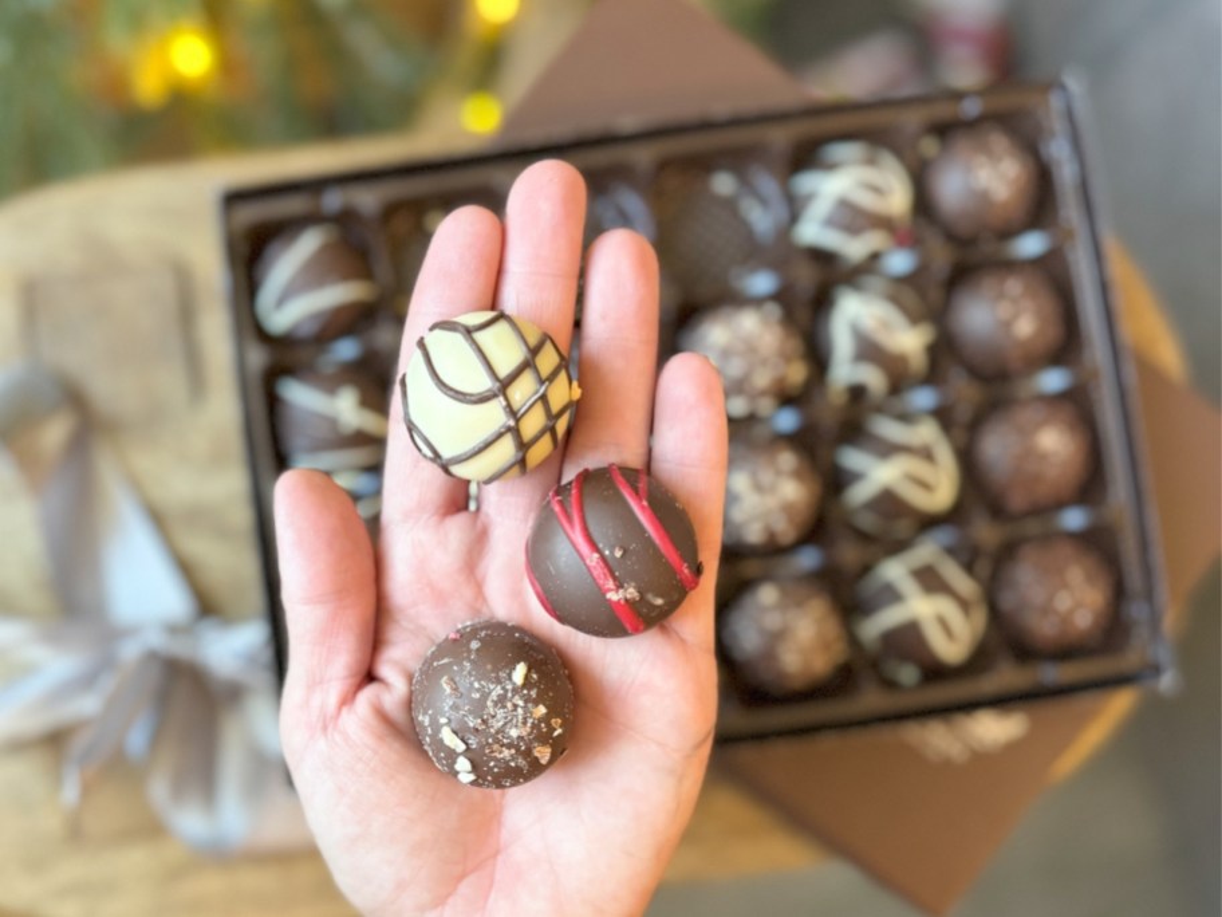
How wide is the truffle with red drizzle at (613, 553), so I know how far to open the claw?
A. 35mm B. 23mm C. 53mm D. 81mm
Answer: A
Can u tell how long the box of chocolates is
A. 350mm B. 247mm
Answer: B
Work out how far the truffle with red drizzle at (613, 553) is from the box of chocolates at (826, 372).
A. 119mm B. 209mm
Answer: A
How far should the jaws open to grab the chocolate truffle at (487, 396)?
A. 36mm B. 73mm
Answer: A
